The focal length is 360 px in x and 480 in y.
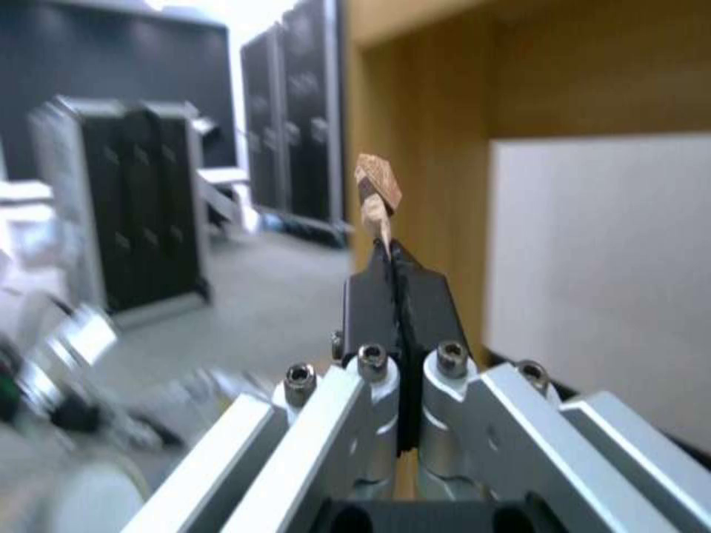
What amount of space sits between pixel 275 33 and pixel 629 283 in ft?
8.218

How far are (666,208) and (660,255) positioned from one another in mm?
79

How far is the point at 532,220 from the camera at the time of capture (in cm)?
102.8

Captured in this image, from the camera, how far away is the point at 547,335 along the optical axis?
3.420 feet

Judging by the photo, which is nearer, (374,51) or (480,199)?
(374,51)

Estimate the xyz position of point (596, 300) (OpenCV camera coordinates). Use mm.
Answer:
(620, 63, 917)

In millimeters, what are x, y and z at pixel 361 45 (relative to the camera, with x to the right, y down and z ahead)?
(9, -274, 587)

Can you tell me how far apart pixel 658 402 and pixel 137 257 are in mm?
1802

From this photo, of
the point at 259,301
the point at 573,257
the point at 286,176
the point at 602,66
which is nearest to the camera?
the point at 602,66

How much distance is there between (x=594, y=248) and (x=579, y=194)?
11.0 cm

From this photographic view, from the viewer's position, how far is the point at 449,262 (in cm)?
79.3

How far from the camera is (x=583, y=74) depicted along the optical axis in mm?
611

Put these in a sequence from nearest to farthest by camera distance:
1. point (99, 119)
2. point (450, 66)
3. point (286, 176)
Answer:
1. point (450, 66)
2. point (99, 119)
3. point (286, 176)

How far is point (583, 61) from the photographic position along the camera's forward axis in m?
0.597

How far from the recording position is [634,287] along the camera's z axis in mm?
843

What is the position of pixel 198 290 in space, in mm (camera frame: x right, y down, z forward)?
(-745, 80, 1695)

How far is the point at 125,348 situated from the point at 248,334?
0.489 metres

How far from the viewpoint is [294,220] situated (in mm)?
2814

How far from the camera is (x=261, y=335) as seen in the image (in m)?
1.462

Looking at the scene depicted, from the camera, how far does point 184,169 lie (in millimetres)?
1593

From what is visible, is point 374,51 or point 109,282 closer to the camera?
point 374,51

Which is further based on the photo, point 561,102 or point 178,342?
point 178,342

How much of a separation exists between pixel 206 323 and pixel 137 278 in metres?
0.318
